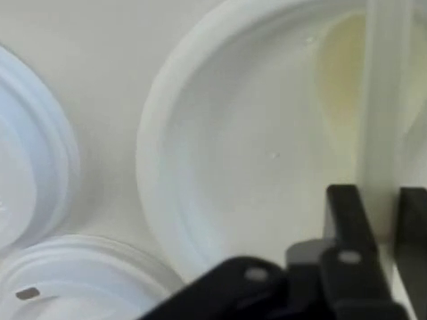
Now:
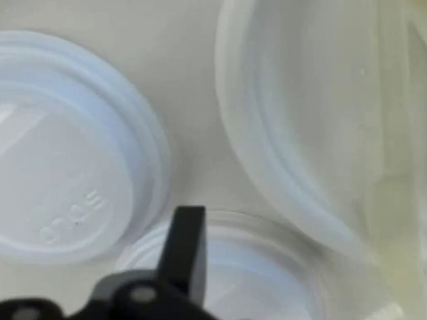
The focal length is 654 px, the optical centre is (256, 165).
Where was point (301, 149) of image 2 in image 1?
[201, 209]
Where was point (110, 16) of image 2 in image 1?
[56, 42]
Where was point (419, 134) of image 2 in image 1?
[308, 224]
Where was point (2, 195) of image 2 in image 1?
out of view
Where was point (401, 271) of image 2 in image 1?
out of view
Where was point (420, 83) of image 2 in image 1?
[319, 181]
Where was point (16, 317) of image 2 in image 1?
on the gripper
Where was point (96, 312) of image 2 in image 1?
on the gripper
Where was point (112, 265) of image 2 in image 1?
out of view
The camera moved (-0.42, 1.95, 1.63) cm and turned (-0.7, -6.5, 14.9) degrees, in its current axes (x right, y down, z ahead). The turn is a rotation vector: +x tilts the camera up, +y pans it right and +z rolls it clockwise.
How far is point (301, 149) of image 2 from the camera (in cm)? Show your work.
In image 1: (201, 209)
Lens distortion: small
Corrected for the turn = (201, 209) rotated by (0.7, 6.5, -14.9) degrees = (287, 204)
Disparity in y = 204 - 149 = 55 px
Pixels from centre = 204 - 165 = 39 px
Depth = (focal length × move down - pixels from centre × move ahead) / disparity = (654 × 1.95 - 39 × 1.63) / 55 = (1275.3 - 63.57) / 55 = 1211.73 / 55 = 22.0 cm
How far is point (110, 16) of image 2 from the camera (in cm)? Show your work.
In image 1: (56, 42)
Lens distortion: small
Corrected for the turn = (56, 42) rotated by (0.7, 6.5, -14.9) degrees = (109, 82)
Disparity in y = 82 - 16 = 66 px
Pixels from centre = 82 - 165 = -83 px
Depth = (focal length × move down - pixels from centre × move ahead) / disparity = (654 × 1.95 - (-83) × 1.63) / 66 = (1275.3 - (-135.29)) / 66 = 1410.59 / 66 = 21.4 cm
